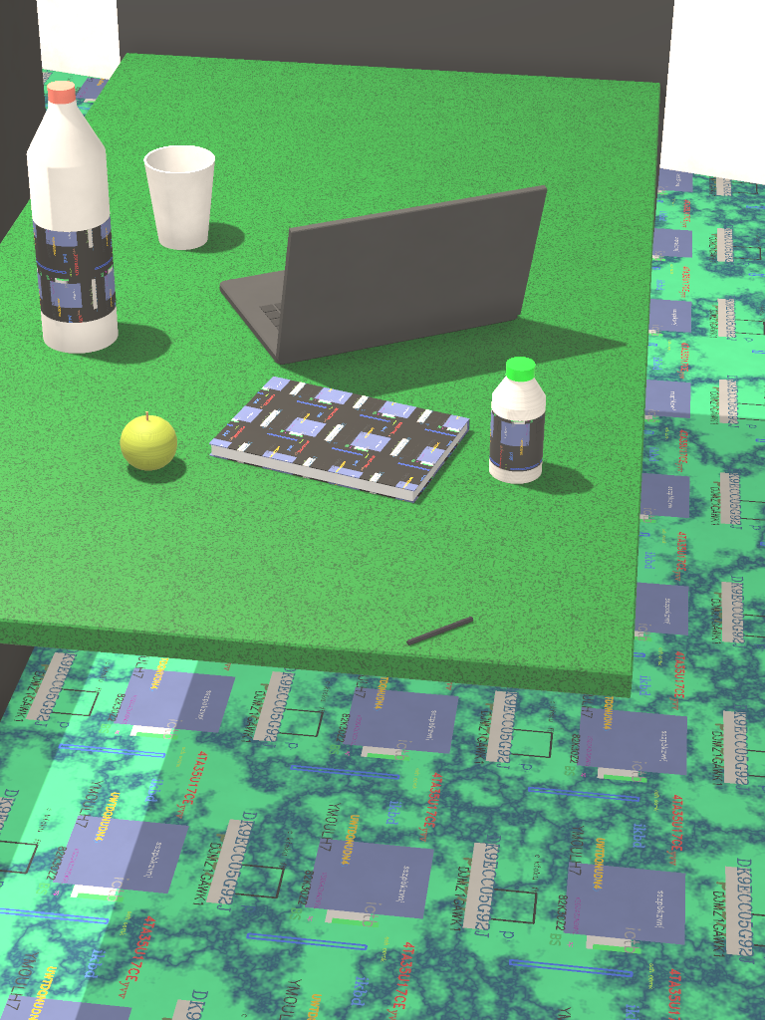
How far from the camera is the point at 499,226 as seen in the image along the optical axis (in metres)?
2.358

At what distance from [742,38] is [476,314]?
110.15 inches

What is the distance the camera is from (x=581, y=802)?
318.7cm

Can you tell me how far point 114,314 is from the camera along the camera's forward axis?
2417mm

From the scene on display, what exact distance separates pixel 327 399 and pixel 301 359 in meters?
0.120

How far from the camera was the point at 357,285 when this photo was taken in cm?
233.9

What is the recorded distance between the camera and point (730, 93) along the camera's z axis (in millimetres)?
5069

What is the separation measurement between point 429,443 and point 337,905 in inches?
40.07

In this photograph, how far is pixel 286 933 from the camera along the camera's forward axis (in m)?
2.943

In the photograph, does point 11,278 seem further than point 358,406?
Yes

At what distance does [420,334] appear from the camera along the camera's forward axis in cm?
244.1

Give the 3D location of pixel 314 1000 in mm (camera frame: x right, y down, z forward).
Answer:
(-94, 674, 2835)

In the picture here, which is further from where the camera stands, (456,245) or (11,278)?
(11,278)

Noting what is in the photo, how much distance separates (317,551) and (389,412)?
0.857 feet

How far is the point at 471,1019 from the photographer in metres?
2.809

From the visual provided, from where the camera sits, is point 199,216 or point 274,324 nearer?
point 274,324

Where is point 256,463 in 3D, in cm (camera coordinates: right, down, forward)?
(-13.4, -4.9, 219.9)
